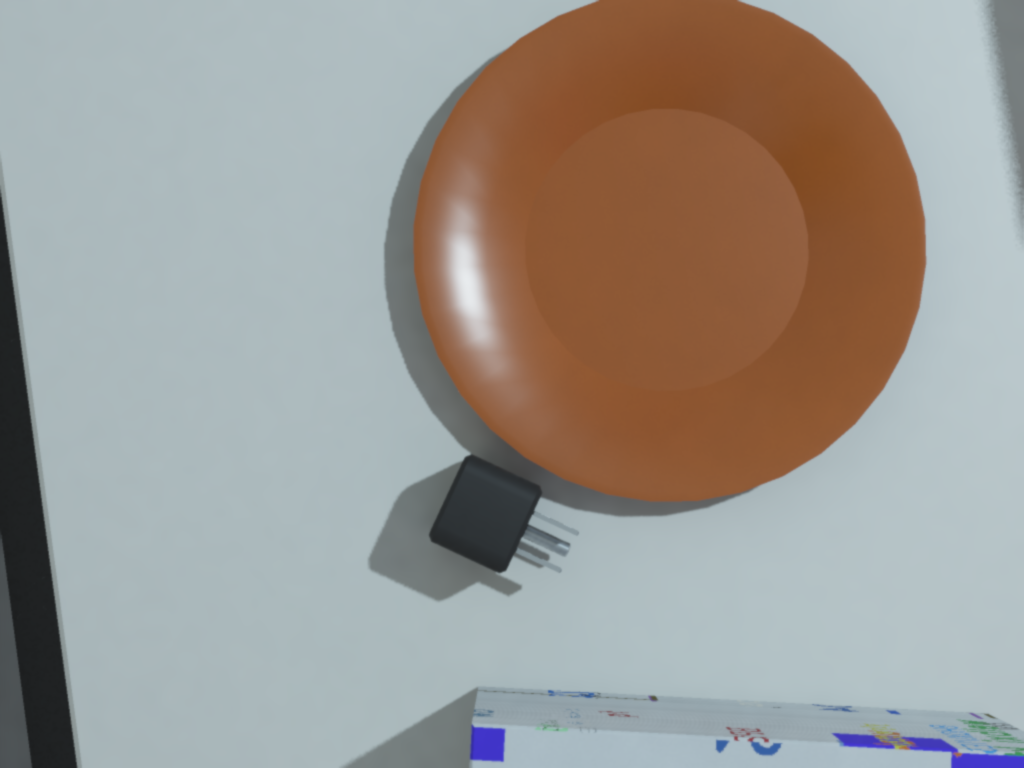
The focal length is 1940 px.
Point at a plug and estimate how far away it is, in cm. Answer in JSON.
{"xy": [493, 517], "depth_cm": 59.4}
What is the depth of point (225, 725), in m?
0.627
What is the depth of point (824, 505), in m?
0.630
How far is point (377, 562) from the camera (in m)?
0.629
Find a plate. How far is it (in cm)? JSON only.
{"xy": [669, 247], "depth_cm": 63.0}
